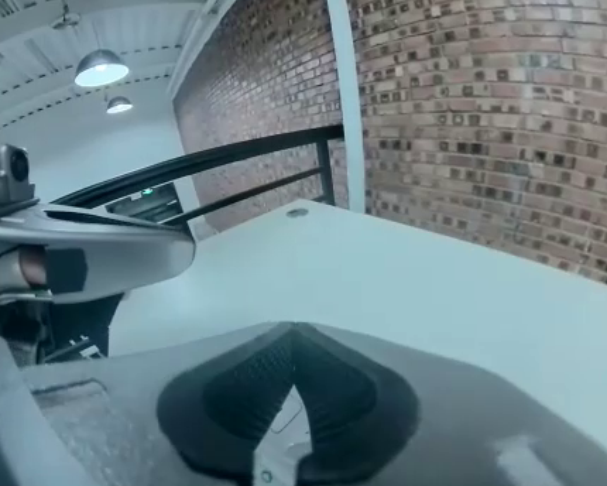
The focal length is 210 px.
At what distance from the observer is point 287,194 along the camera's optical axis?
195.8 centimetres

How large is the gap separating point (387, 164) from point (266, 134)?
1.23 meters

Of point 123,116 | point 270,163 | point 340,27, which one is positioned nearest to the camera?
point 340,27

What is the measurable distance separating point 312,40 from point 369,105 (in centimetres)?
60.3

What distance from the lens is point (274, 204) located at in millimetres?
2220

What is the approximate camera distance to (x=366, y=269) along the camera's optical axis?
371mm

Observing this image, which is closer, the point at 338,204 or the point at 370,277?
the point at 370,277

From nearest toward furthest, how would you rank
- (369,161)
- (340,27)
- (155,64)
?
1. (340,27)
2. (369,161)
3. (155,64)

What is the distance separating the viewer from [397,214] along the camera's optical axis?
119.2 cm

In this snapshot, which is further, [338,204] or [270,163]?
[270,163]

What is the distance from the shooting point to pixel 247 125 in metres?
1.97

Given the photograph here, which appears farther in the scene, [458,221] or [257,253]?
[458,221]

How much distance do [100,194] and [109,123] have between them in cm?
527.7

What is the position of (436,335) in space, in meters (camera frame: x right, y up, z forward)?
(0.163, -0.117, 0.234)

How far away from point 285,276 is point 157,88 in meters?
5.99

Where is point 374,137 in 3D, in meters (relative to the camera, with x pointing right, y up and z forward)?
(0.402, 0.576, 1.068)

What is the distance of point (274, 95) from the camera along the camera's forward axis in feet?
4.87

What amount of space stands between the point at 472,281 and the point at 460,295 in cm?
4.3

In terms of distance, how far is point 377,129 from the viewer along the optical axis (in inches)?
40.44

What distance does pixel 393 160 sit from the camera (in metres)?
1.05

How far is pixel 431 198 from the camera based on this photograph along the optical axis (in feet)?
3.26

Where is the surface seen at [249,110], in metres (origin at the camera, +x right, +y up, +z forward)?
(-0.540, 1.300, 1.837)

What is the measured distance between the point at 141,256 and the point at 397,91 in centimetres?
118.8
